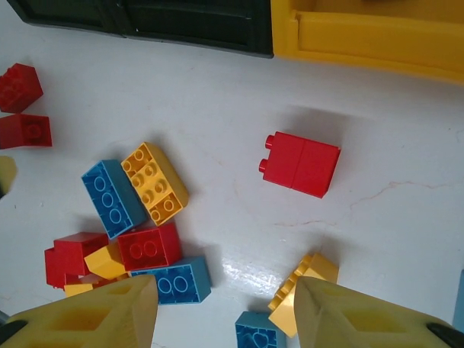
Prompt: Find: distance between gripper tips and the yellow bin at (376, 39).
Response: Approximately 14.5 centimeters.

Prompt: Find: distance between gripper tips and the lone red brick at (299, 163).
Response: Approximately 10.7 centimeters.

